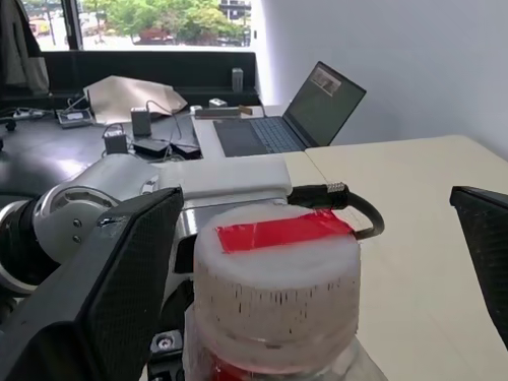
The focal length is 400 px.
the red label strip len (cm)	3
